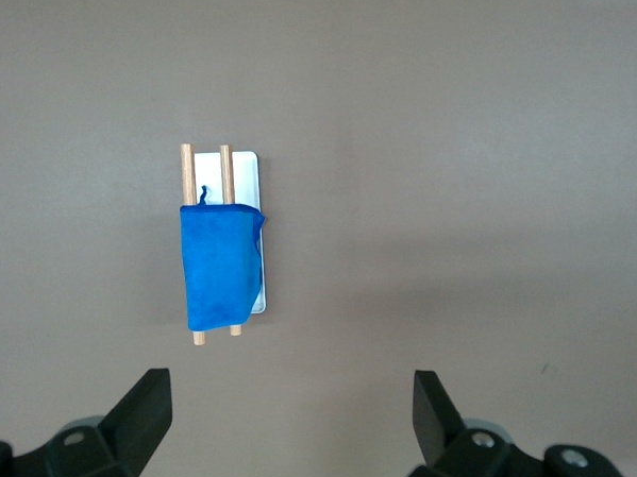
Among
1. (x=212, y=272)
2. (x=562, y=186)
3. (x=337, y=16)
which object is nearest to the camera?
(x=212, y=272)

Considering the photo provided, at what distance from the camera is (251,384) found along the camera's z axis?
24.91 inches

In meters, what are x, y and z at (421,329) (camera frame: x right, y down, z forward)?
(0.161, 0.143, 0.642)

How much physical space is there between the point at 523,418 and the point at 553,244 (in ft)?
0.94

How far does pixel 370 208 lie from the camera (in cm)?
62.2

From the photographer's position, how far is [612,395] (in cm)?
67.1

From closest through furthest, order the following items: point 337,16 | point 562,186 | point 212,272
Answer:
point 212,272
point 337,16
point 562,186

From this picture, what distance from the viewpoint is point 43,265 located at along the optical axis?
0.60 metres

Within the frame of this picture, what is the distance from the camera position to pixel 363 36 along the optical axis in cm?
60.0

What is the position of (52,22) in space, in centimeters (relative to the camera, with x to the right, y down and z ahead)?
(-37.3, -30.3, 57.3)

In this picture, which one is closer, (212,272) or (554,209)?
(212,272)

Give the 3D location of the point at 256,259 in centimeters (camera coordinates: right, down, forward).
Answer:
(-8.6, 3.0, 57.5)

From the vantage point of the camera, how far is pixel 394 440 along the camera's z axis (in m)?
0.65

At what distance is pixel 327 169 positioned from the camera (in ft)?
2.01

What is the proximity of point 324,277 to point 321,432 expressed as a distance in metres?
0.25

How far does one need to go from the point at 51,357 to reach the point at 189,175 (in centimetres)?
38.1

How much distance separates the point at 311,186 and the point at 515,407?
0.48 m

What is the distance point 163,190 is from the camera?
60.1cm

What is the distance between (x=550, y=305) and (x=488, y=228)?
16.2 centimetres

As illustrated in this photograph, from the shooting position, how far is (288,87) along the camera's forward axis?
0.60 meters

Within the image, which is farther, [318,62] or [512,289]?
[512,289]

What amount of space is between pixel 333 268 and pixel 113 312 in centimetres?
33.6

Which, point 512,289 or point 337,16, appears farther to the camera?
point 512,289
